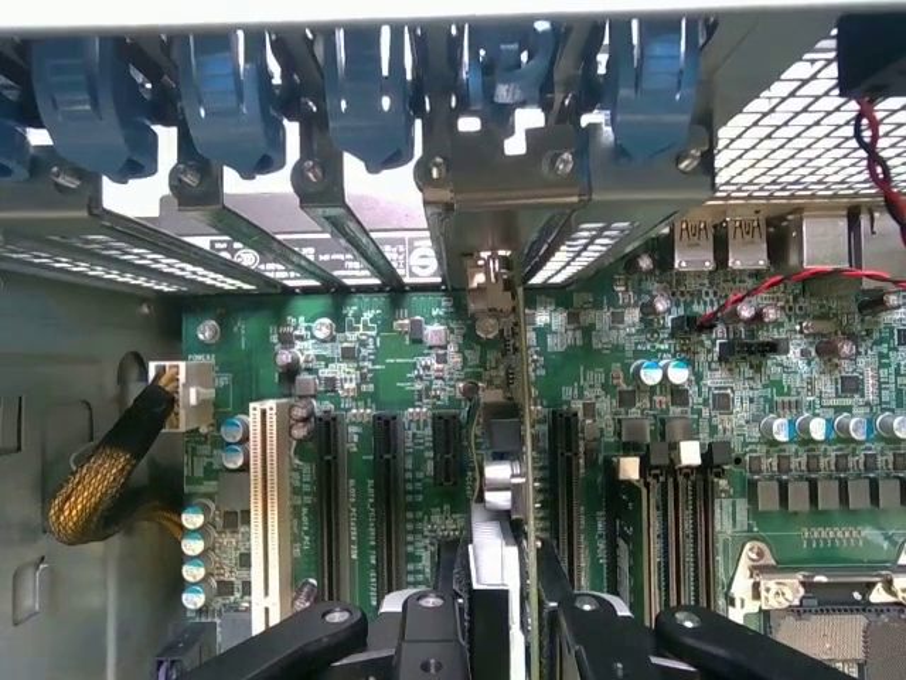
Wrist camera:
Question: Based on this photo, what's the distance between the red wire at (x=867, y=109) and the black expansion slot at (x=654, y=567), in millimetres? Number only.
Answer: 160

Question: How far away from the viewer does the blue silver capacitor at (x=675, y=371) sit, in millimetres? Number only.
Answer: 190

